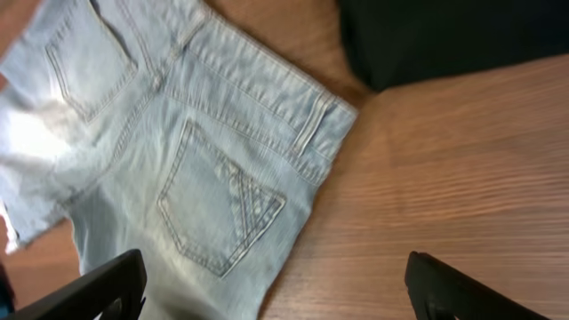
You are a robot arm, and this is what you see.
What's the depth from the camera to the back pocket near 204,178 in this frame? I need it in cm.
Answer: Approximately 30.2 cm.
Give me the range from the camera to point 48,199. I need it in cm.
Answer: Point 48,199 sits about 43.3 cm away.
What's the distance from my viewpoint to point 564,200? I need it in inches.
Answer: Depth: 7.2 in.
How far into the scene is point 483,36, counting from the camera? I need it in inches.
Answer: Roughly 6.0 in.
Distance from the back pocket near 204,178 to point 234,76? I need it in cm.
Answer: Approximately 10.9 cm.
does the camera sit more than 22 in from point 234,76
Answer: No.
